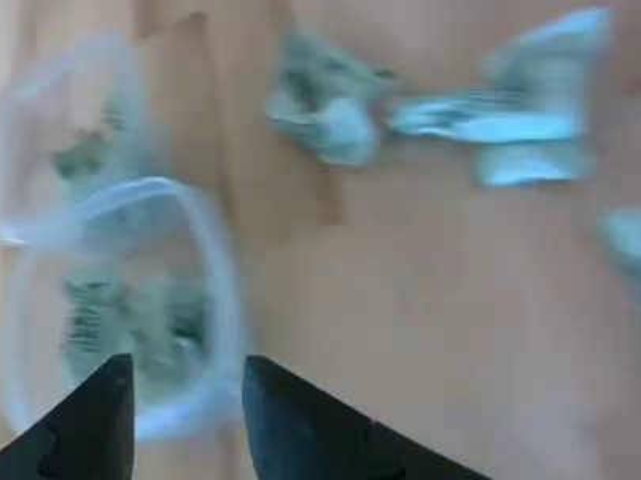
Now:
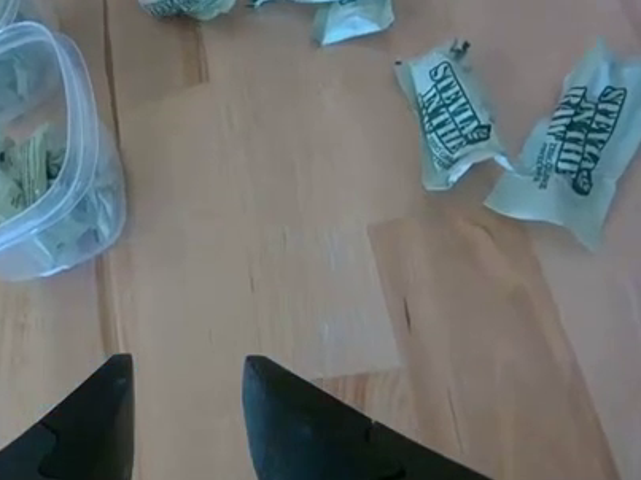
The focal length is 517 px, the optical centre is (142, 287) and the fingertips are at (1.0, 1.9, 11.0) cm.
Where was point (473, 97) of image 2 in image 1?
out of view
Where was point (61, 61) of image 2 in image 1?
[195, 221]
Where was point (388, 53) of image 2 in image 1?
[582, 202]
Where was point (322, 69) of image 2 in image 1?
[488, 212]
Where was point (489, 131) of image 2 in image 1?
out of view
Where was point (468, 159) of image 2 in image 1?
out of view
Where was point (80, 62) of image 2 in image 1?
[215, 221]
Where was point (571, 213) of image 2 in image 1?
out of view
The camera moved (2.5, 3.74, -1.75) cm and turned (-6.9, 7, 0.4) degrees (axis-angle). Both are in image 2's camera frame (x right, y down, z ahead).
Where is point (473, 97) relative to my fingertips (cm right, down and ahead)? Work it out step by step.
In image 1: out of view, so can't triangulate
Depth by eye ≈ 16.0 cm
Right of the camera ≈ 10.4 cm
Down from the camera ≈ -6.0 cm
From the fingertips = (right, down, depth) − fingertips = (10.4, -6.0, 16.0) − (1.0, 1.9, 11.0) = (9.4, -7.9, 5.0) cm
Between the fingers? no
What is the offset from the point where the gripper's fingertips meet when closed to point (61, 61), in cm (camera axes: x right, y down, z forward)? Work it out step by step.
In image 1: (195, 221)
Lens distortion: small
Without the rotation = (195, 221) rotated by (6.9, -7, -0.4) degrees = (131, 157)
Disparity in y = 157 − 61 = 96 px
Pixels from centre = 157 − 287 = -130 px
Depth = (focal length × move down − pixels from centre × move ahead) ÷ disparity = (517 × 3.74 − (-130) × (-1.75)) ÷ 96 = (1933.58 − 227.5) ÷ 96 = 1706.08 ÷ 96 = 17.8 cm
Right of the camera = (x − centre x) × depth ÷ focal length = (61 − 142) × 17.8 ÷ 517 = -2.8 cm
Down from the camera = (y − centre y) × depth ÷ focal length = (61 − 287) × 17.8 ÷ 517 = -7.8 cm
From the fingertips = (right, down, depth) − fingertips = (-2.8, -7.8, 17.8) − (1.0, 1.9, 11.0) = (-3.8, -9.7, 6.8) cm
Between the fingers? no
